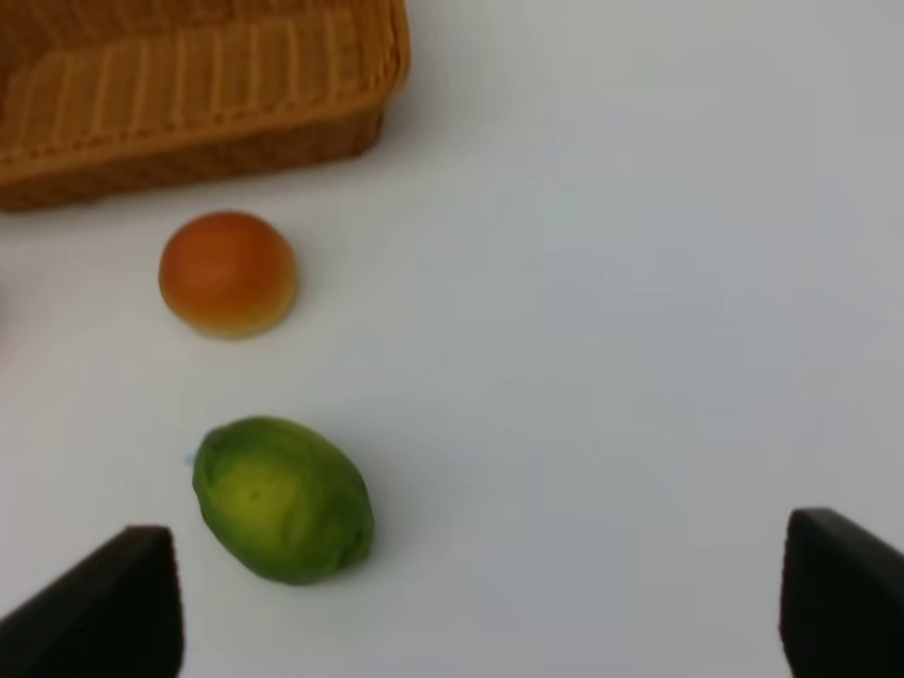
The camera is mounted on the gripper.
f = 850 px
1. The distance from the gripper fingertips to the green fruit at (284, 500) is what, in millimetres? No need to be exact.
219 millimeters
